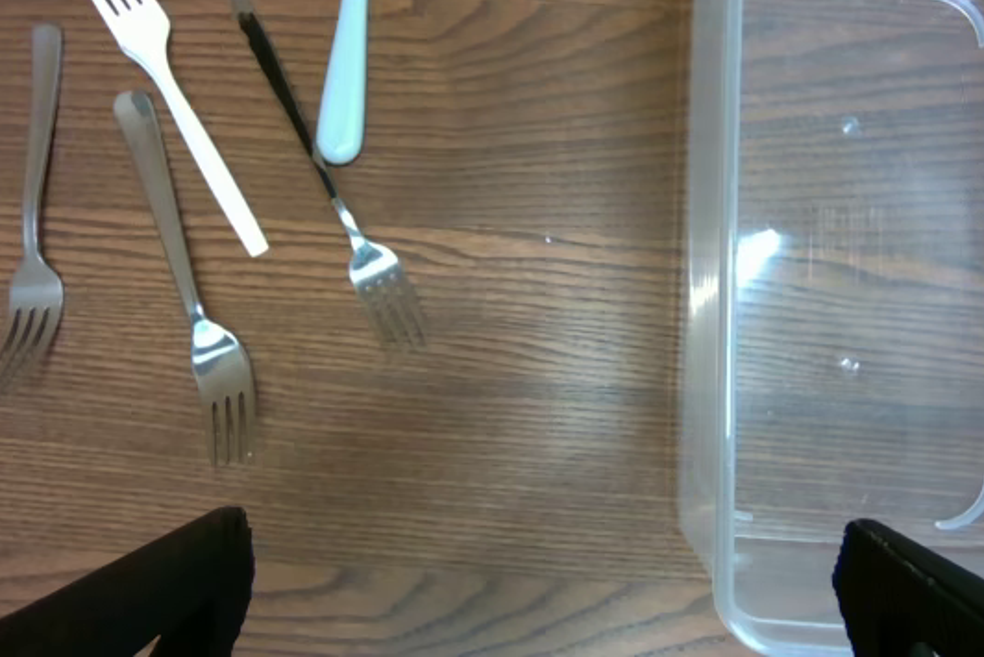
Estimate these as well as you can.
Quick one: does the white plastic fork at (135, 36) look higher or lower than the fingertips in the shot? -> higher
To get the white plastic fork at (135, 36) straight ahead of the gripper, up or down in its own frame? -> up
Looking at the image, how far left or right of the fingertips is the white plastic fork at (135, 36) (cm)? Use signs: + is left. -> +20.3
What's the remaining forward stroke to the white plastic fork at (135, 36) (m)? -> 0.255
